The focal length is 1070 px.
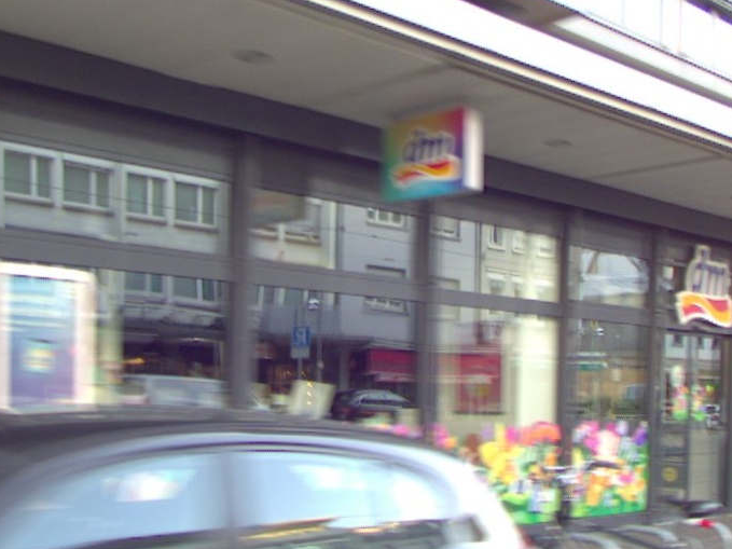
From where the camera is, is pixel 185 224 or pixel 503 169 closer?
pixel 503 169

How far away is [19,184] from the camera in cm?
863

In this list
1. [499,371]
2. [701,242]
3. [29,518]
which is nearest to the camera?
[29,518]

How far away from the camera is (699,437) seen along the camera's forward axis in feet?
46.0

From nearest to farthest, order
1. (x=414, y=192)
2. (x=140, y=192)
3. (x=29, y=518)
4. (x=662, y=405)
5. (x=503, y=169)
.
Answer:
(x=29, y=518) < (x=414, y=192) < (x=140, y=192) < (x=503, y=169) < (x=662, y=405)

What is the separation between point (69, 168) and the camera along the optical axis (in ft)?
26.4

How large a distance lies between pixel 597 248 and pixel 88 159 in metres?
6.61

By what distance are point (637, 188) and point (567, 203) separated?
3.64 feet

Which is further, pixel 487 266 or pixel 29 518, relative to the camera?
pixel 487 266

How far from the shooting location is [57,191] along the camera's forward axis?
29.1 ft

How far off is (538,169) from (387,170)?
2379mm

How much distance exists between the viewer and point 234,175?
782 cm

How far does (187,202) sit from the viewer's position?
31.0 ft

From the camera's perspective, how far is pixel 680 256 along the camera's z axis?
12.3 meters

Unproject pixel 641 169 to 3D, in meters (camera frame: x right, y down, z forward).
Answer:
(2.60, -0.93, 10.82)

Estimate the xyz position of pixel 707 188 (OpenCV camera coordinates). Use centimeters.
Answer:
(345, -81, 1165)

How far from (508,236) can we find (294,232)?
216 centimetres

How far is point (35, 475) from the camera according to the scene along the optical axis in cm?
244

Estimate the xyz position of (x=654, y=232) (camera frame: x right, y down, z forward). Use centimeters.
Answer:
(305, -40, 1207)

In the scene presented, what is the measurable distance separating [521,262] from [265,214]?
2.58 meters

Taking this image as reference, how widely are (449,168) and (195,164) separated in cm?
182

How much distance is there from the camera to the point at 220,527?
4111 millimetres

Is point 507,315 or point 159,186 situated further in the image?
point 507,315
